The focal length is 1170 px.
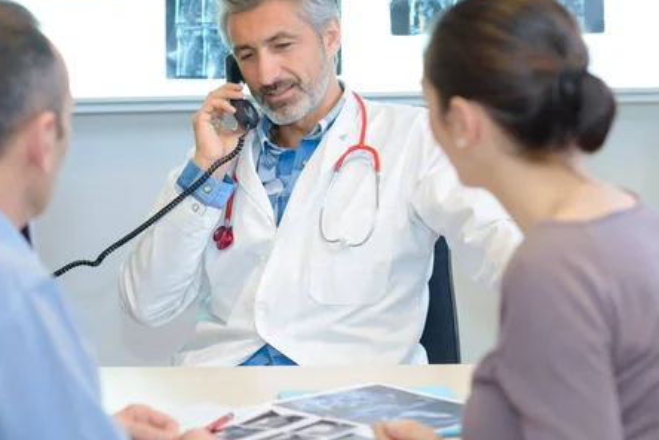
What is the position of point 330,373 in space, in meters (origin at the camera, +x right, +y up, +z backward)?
(0.00, -0.25, -1.92)

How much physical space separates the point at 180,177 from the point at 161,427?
959mm

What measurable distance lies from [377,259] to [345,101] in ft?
1.20

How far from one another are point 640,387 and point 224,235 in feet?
4.38

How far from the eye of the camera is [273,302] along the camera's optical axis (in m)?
2.34

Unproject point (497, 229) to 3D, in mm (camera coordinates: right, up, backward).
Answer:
(319, -18, -2240)

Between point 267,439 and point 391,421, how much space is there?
0.54 feet

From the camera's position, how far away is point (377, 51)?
3.17 m

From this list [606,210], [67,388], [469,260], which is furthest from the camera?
[469,260]

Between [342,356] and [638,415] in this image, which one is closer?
[638,415]

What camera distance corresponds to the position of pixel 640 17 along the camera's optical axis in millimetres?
3207

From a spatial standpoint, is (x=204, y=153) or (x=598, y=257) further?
(x=204, y=153)

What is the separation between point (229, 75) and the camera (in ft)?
8.45

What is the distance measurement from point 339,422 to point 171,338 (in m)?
1.76

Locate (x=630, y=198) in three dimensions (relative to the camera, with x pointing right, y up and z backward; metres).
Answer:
(0.33, 0.02, -1.29)

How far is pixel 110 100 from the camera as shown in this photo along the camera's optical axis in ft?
10.3

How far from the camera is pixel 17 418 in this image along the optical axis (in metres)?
1.00

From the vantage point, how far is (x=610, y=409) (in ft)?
3.77

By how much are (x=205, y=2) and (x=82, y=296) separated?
0.89 m

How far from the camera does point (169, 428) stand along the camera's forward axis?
59.6 inches

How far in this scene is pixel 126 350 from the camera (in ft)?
10.9

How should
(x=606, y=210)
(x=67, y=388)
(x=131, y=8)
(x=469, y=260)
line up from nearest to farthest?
(x=67, y=388)
(x=606, y=210)
(x=469, y=260)
(x=131, y=8)

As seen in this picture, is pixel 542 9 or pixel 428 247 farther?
pixel 428 247
